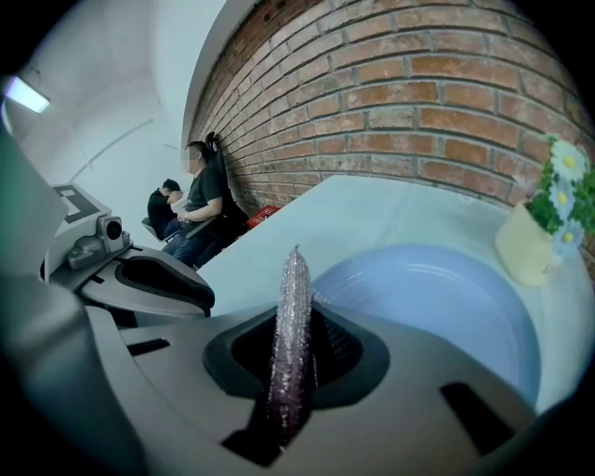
Input: what is distance of the scrubber near x=293, y=317 to the camera
No need to be exact.
Output: 3 in
Input: As seen in the photo, which lies farther from the camera: pixel x=292, y=337 or pixel x=402, y=322?
Output: Pixel x=402, y=322
Input: From where the camera sits, does pixel x=208, y=268 lie nearer than pixel x=358, y=290?
Output: No
Input: So how far away from us is pixel x=203, y=158 in this picture? No need to be exact.
Output: 33 in
Input: Please compute the straight-line distance between pixel x=355, y=211 and the scrubber near x=293, y=317. No need to be exact.
Output: 9 in
